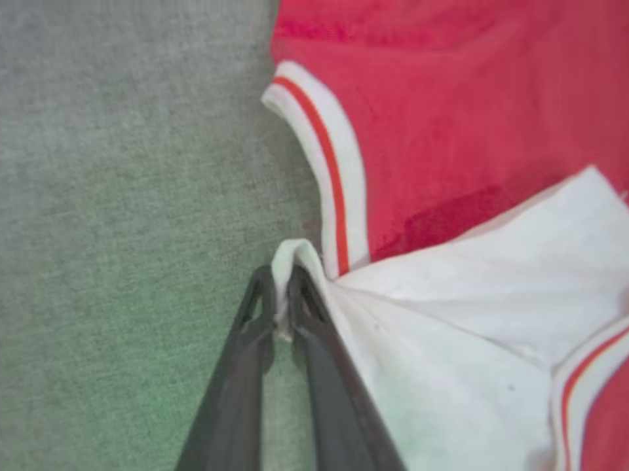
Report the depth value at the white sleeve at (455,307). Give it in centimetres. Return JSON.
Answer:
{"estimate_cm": 10.4}
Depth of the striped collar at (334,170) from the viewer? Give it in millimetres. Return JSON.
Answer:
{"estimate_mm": 90}
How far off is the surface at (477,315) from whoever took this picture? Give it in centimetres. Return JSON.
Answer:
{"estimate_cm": 10.6}
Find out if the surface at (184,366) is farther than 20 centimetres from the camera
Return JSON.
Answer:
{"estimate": false}
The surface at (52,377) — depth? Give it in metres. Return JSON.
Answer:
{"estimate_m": 0.094}
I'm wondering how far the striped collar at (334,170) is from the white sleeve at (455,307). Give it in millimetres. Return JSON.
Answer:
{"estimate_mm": 58}
